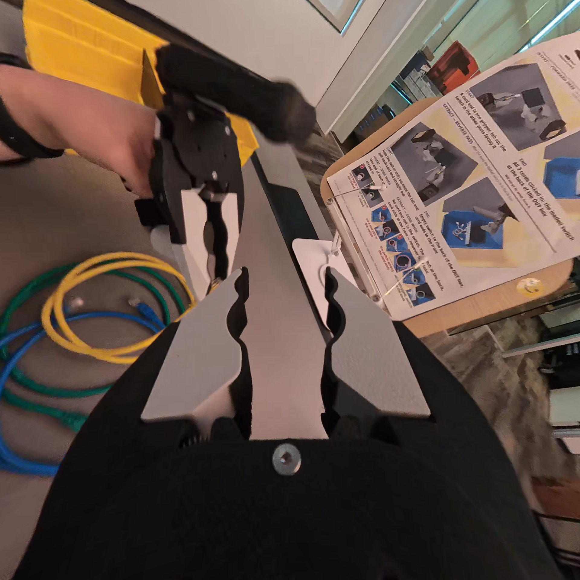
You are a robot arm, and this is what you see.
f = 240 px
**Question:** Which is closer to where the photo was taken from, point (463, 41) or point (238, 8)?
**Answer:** point (238, 8)

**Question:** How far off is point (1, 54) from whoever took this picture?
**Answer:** 0.6 feet

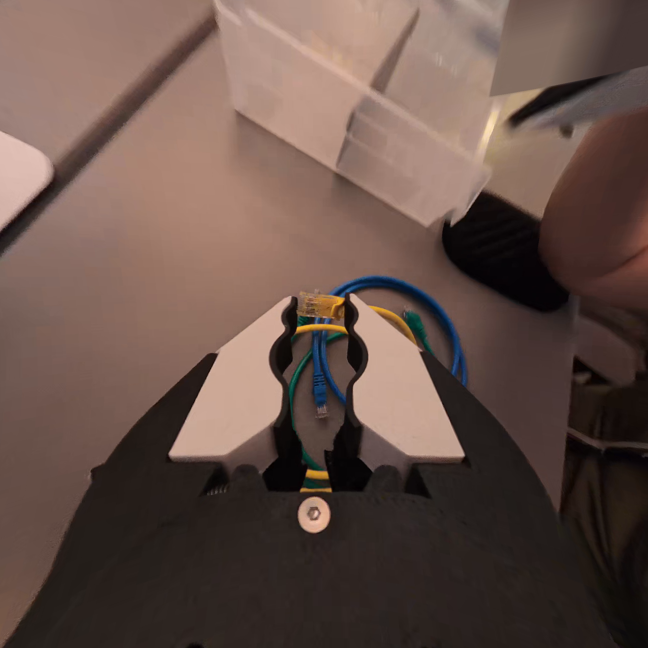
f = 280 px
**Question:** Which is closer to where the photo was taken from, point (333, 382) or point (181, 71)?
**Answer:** point (333, 382)

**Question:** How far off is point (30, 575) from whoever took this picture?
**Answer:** 0.6 feet

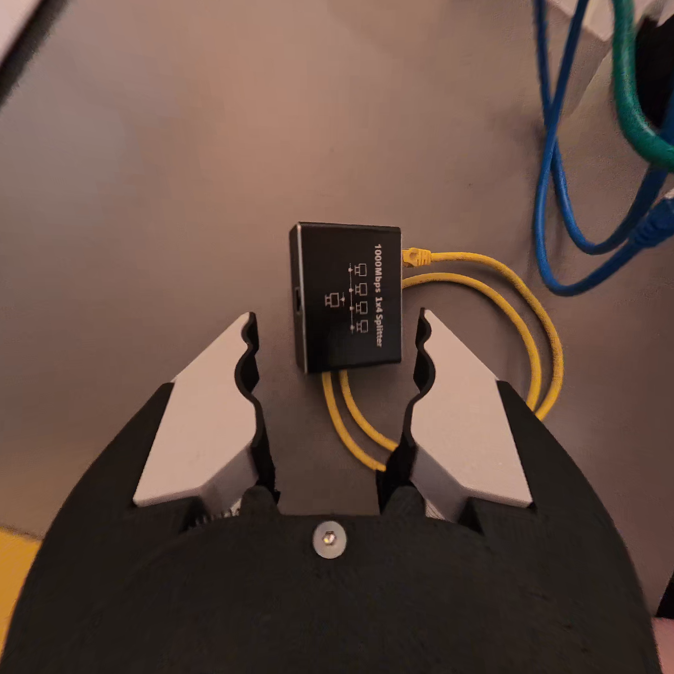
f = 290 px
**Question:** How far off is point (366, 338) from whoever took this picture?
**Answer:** 0.6 feet

